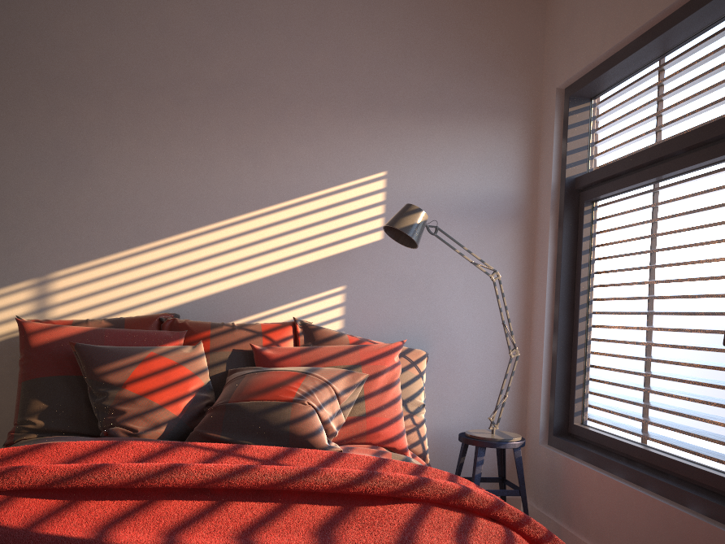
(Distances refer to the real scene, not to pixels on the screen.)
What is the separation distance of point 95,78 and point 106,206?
666 mm

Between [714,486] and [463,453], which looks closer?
[714,486]

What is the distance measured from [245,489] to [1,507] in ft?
1.99

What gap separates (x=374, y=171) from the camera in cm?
400

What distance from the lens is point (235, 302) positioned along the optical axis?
3.85 meters

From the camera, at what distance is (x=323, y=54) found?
13.1 ft

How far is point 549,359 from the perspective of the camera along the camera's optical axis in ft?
12.8

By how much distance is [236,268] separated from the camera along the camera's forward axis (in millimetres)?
3857

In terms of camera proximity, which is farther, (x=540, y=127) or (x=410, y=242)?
(x=540, y=127)

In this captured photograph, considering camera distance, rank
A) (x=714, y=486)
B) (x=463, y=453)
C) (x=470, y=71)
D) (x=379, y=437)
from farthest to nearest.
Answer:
(x=470, y=71), (x=463, y=453), (x=379, y=437), (x=714, y=486)

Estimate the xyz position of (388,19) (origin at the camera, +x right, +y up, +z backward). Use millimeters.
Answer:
(141, 1392, -4059)

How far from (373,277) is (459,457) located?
107cm

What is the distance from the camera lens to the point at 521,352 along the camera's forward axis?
4079mm

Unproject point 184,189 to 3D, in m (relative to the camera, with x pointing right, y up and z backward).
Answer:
(-0.94, 0.43, -3.84)

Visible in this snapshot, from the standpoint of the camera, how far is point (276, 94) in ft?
12.9

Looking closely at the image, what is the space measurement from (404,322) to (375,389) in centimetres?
84

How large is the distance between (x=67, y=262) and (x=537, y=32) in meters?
2.89

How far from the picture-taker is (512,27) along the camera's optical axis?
4169mm

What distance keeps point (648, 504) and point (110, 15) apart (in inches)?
137

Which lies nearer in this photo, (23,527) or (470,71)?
(23,527)

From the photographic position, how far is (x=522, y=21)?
4.18 meters

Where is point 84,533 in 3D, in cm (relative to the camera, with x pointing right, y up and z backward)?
(-65, -61, -165)

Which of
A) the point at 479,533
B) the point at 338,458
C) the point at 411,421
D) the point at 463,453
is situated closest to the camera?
the point at 479,533
